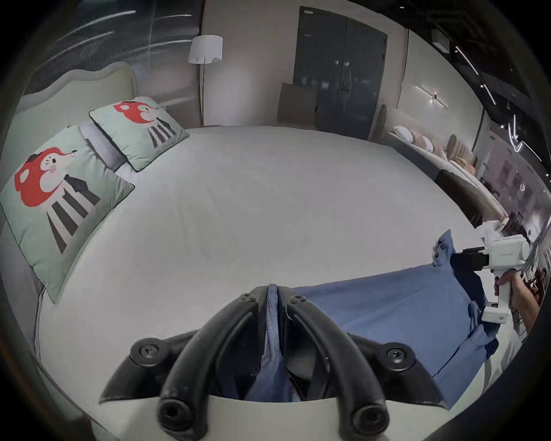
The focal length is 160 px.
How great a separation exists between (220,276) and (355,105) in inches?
117.24

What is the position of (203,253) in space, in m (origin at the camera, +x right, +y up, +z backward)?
(-0.121, -0.055, -0.252)

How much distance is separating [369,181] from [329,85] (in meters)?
2.362

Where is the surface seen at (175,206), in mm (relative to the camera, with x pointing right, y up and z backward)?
(-231, 31, -330)

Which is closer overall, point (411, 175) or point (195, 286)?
point (195, 286)

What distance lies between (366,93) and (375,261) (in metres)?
2.937

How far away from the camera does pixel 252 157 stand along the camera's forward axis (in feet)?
1.764

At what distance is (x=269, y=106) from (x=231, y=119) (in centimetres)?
57.8

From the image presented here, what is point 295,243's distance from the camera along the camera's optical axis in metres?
0.281

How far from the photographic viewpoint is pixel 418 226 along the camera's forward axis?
34.1 cm

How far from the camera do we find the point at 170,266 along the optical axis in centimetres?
22.6

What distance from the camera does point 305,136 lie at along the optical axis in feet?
2.650

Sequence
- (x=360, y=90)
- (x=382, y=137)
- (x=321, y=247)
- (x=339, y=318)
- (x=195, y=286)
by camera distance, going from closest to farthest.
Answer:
(x=339, y=318)
(x=195, y=286)
(x=321, y=247)
(x=360, y=90)
(x=382, y=137)

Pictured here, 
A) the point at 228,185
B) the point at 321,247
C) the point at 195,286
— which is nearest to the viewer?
the point at 195,286

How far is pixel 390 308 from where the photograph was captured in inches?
7.12

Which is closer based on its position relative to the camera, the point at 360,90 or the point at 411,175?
the point at 411,175

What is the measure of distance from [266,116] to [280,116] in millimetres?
829

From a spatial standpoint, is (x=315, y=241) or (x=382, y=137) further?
(x=382, y=137)

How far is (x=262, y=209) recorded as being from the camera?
0.343m

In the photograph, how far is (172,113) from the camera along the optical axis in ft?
4.309

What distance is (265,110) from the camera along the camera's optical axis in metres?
2.047

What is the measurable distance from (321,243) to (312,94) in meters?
1.700

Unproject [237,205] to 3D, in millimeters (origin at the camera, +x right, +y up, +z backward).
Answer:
(-84, 32, -345)
